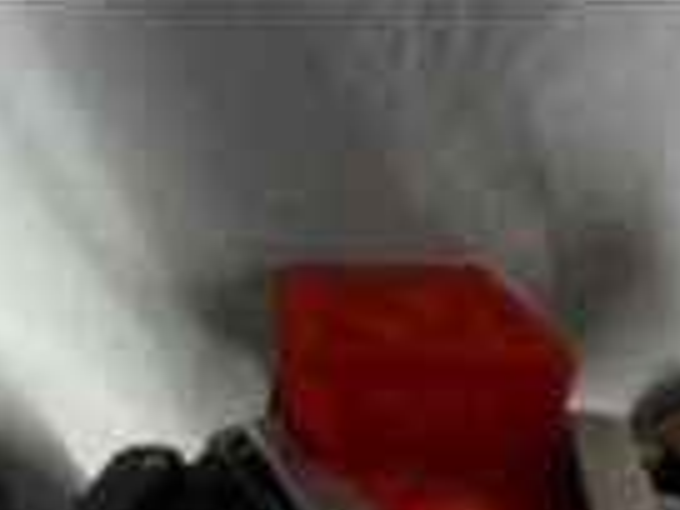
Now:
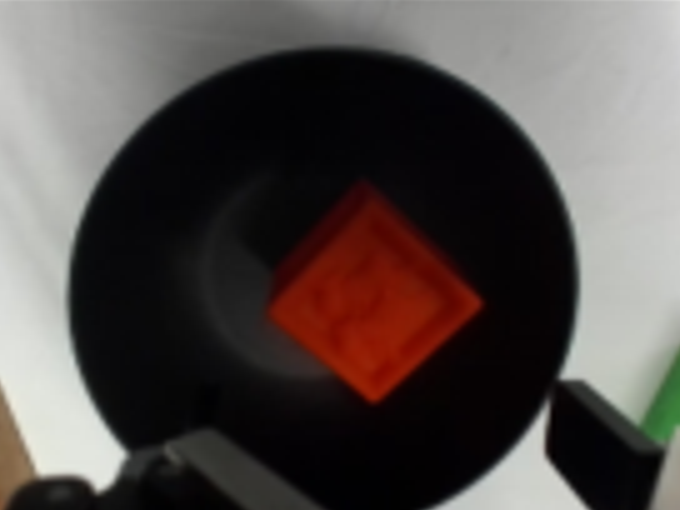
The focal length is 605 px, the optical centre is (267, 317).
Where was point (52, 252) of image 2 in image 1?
out of view
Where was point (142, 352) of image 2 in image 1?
out of view
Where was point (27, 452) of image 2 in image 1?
out of view
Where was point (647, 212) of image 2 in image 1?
out of view
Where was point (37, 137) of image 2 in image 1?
out of view
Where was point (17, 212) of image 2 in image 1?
out of view
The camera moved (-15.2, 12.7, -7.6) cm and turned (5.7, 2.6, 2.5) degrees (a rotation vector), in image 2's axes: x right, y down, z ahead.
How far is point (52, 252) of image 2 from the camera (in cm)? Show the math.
In image 1: out of view, so can't triangulate
Depth by eye ~ 26.2 cm
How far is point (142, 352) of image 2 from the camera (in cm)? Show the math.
In image 1: out of view, so can't triangulate
Depth by eye ~ 23.8 cm
